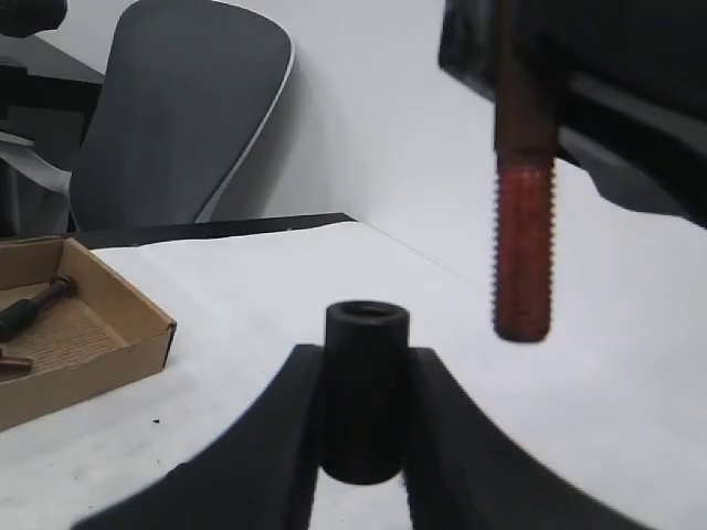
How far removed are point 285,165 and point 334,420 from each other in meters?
0.90

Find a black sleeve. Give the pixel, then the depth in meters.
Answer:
[367,399], 0.102 meters

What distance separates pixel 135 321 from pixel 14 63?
1.00 m

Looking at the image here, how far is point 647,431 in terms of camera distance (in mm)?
521

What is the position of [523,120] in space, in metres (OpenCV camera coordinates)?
(0.024, -0.017, 0.078)

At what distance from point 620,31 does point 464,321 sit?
0.58 m

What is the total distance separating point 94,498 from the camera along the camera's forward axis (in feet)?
0.99

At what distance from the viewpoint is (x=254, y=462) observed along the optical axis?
7.3cm

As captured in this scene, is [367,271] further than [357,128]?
No

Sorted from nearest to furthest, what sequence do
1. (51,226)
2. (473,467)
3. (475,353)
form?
(473,467)
(475,353)
(51,226)

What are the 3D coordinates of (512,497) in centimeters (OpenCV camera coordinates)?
(1.9, 3.1, 6.6)

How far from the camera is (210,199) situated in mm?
887

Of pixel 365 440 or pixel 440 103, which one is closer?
pixel 365 440

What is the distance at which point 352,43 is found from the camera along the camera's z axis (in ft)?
2.77

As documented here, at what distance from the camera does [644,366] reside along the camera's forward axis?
0.63 meters

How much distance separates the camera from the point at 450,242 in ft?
2.55

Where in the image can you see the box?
(123, 343)

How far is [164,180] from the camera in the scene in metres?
0.96

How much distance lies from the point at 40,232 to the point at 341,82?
3.855 ft
